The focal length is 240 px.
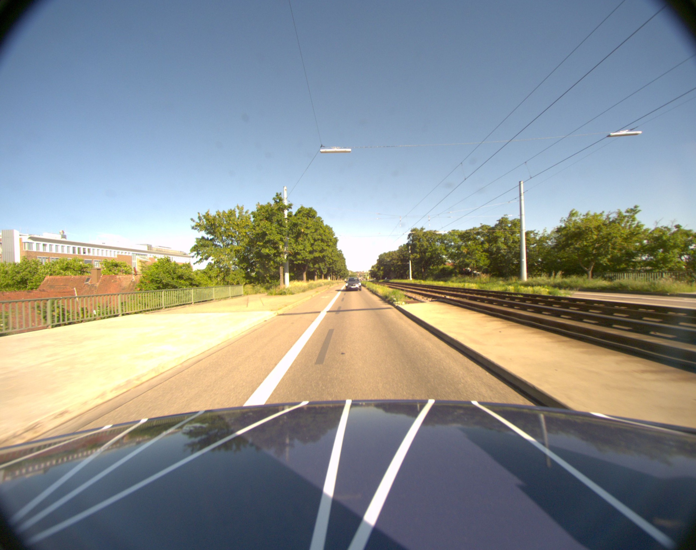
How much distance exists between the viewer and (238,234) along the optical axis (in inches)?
1128

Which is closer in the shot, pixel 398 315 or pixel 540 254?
pixel 398 315

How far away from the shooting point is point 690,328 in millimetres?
5441

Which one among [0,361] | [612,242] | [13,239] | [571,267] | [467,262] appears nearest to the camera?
[0,361]

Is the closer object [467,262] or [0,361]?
[0,361]

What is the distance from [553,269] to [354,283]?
78.2ft

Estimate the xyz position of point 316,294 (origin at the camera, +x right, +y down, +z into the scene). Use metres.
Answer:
(-3.20, 1.62, 24.27)

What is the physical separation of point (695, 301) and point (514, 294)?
7179 mm

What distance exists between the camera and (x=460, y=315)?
28.4 feet

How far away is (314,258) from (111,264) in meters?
52.5

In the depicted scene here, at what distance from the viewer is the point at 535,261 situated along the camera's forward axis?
34.4m

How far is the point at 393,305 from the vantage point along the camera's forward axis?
1313cm

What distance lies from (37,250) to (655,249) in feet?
405

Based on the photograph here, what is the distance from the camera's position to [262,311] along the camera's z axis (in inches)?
468

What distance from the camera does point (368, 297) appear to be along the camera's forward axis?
2001 cm

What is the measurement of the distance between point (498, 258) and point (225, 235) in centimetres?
3884

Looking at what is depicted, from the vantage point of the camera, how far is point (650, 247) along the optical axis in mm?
20588

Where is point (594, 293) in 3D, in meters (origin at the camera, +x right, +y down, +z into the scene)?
(17.25, 1.10, 17.20)

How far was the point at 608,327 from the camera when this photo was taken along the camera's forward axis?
5681mm

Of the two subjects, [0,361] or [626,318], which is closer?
[0,361]

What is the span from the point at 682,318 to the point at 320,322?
10571 mm

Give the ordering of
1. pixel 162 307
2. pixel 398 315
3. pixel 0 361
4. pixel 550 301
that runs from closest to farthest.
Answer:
pixel 0 361 → pixel 398 315 → pixel 550 301 → pixel 162 307

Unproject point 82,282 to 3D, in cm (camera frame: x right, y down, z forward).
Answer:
(-3072, 61, 2812)
